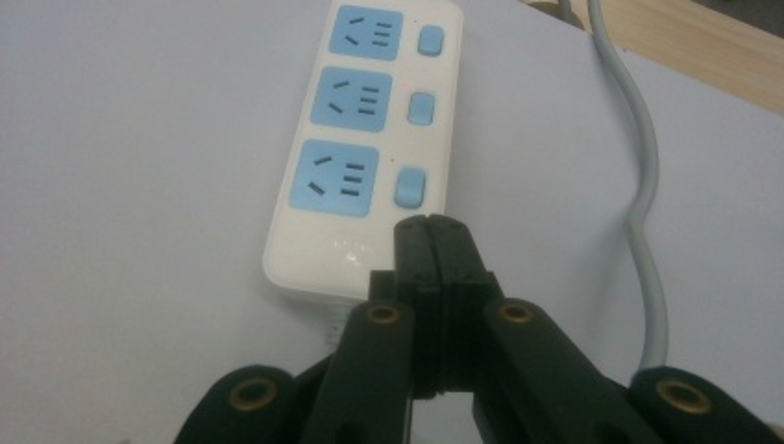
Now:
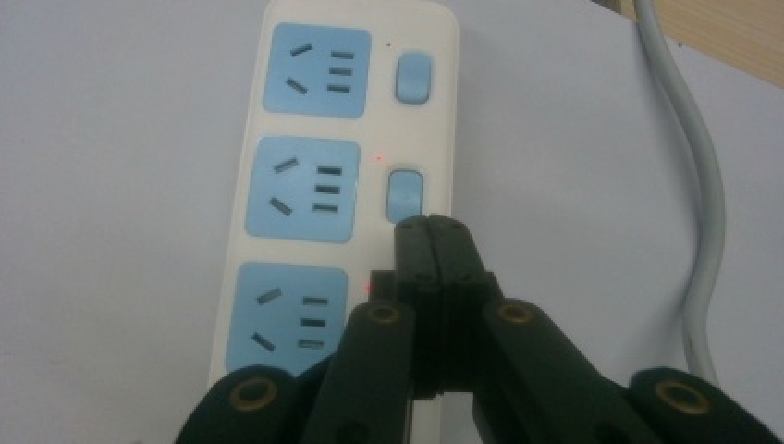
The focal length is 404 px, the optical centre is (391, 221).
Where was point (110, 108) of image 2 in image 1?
[212, 62]
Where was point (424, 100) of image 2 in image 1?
[437, 53]
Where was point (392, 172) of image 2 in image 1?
[413, 94]
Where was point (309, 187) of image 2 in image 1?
[356, 99]
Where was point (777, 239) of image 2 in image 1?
[702, 181]
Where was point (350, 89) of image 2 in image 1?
[388, 44]
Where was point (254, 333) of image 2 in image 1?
[310, 183]
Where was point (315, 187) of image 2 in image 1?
[360, 99]
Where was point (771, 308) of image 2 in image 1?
[699, 227]
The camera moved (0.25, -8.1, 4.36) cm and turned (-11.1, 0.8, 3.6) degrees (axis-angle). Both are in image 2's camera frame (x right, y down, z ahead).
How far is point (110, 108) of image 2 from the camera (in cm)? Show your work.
In image 1: (212, 62)
Lens distortion: small
Without the rotation = (212, 62) rotated by (11.1, -0.8, -3.6) degrees = (173, -25)
Parallax in y = -25 − 108 = -133 px
Pixels from centre = -25 − 221 = -246 px
Depth = (focal length × move down − pixels from centre × move ahead) / parallax = (404 × (-8.1) − (-246) × 4.36) / (-133) = (-3272.4 − (-1072.56)) / (-133) = -2199.84 / (-133) = 16.5 cm
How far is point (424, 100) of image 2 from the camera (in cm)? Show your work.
In image 1: (437, 53)
Lens distortion: small
Without the rotation = (437, 53) rotated by (11.1, -0.8, -3.6) degrees = (422, -51)
Parallax in y = -51 − 100 = -151 px
Pixels from centre = -51 − 221 = -272 px
Depth = (focal length × move down − pixels from centre × move ahead) / parallax = (404 × (-8.1) − (-272) × 4.36) / (-151) = (-3272.4 − (-1185.92)) / (-151) = -2086.48 / (-151) = 13.8 cm
